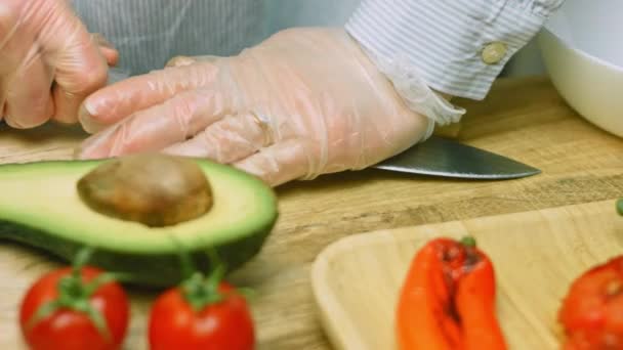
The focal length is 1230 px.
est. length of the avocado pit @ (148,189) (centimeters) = 5.0
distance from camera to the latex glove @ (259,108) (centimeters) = 55.7
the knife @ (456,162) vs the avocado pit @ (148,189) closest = avocado pit
